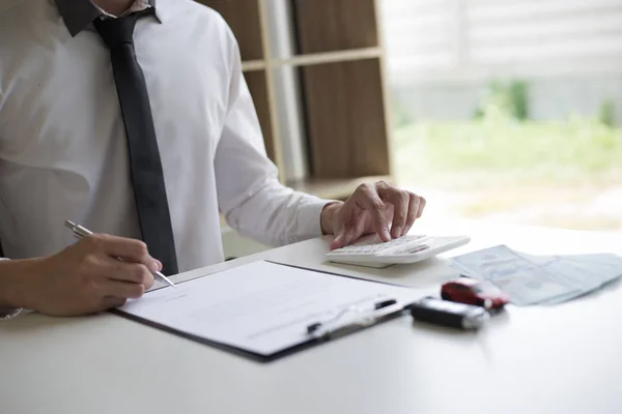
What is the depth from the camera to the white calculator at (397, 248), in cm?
116.2
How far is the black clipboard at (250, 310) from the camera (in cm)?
86.3
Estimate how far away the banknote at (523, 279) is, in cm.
101.2
